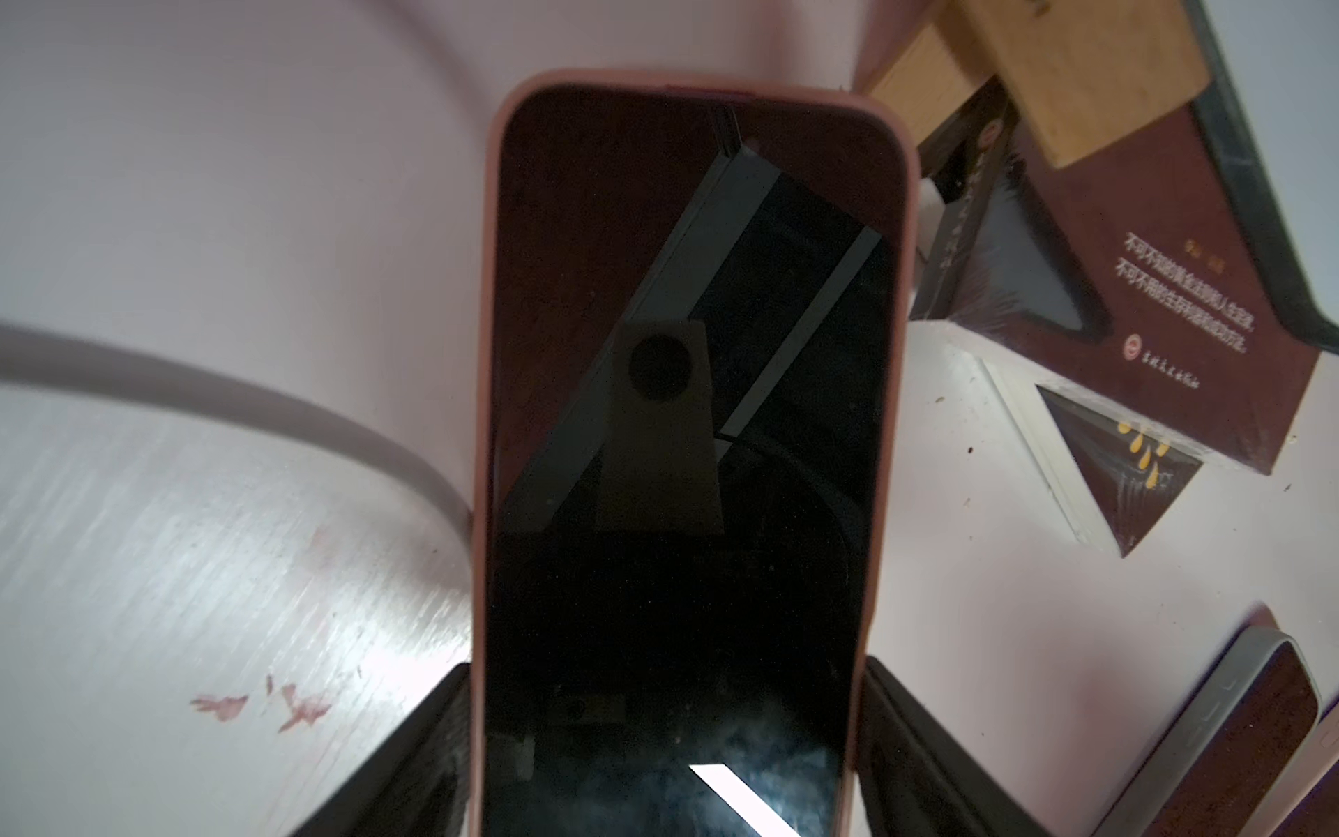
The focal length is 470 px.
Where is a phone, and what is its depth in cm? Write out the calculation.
Position in the image: (699, 239)
Opposite edges: (478, 450), (887, 470)
Span in the image = √((887 - 478)² + (470 - 450)²) = 409 px
True span ≈ 7.1 cm
Distance = focal length × true span / span in the image = 470 × 7.1 / 409 = 8.2 cm
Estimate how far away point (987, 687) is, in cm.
17.1
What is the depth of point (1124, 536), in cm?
16.0
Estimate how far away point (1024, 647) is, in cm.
17.4
